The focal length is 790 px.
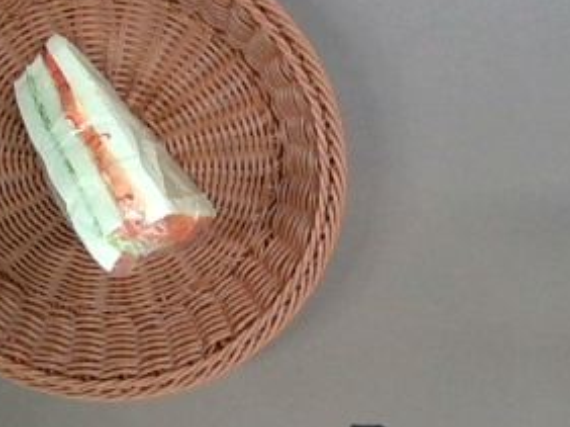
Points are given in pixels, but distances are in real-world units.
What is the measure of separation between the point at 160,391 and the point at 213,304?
0.213 feet

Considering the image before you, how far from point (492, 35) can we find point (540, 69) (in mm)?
40

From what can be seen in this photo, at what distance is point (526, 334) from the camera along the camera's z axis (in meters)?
0.573

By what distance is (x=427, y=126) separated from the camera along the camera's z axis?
52.5 centimetres

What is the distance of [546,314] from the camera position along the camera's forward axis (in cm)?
57.0

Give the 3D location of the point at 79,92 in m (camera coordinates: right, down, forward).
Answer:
(-0.116, -0.069, 0.433)

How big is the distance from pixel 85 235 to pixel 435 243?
0.823ft

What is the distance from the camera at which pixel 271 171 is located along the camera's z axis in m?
0.511

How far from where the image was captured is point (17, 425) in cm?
56.5

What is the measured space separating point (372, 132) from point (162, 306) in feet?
0.600

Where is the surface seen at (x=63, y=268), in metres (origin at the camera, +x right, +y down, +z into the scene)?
(-0.148, 0.036, 0.519)

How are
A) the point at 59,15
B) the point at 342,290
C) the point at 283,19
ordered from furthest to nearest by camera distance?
the point at 342,290 → the point at 59,15 → the point at 283,19

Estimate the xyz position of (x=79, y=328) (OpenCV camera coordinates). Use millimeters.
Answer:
(-139, 77, 532)

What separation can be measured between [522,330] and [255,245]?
0.659ft

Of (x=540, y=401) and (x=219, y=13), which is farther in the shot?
(x=540, y=401)

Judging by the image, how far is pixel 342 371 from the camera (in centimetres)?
57.1

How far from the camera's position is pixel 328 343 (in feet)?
1.851

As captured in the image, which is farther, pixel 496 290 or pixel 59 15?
pixel 496 290

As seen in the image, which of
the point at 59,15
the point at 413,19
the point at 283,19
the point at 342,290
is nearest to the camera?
the point at 283,19

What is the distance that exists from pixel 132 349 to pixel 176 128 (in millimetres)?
150

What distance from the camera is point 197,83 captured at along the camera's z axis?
0.488 metres

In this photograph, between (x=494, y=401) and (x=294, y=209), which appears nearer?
(x=294, y=209)

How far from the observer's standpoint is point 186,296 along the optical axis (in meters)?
0.528
